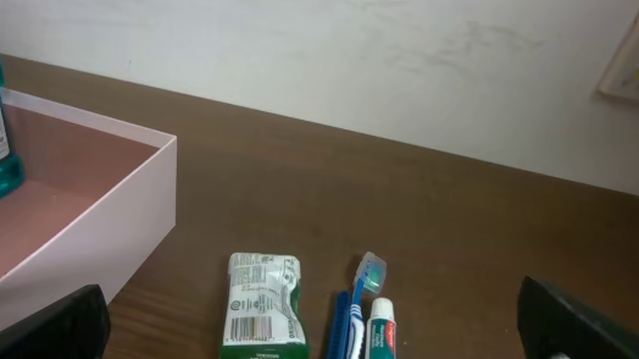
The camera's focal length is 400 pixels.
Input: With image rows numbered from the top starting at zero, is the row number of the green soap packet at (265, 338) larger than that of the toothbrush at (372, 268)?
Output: Yes.
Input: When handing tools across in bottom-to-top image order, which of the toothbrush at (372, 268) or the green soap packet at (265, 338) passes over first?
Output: The green soap packet.
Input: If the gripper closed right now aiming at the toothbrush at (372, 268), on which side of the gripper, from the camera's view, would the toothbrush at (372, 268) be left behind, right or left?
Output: Right.
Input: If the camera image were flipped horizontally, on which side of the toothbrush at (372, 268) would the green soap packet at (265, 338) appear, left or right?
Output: Right.
